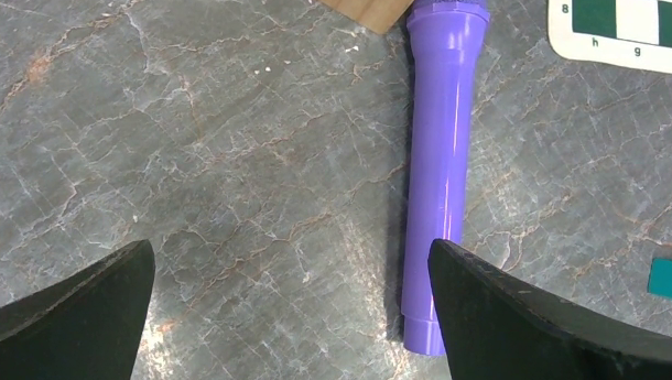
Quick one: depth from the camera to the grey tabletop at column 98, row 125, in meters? ~0.268 meters
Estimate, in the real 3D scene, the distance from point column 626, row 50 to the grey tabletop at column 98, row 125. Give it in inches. ~14.7 inches
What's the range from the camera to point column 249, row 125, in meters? ~0.292 meters
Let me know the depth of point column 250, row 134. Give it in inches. ~11.5 inches
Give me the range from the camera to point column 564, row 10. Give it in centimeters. ~36.1 centimeters
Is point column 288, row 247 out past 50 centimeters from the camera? no
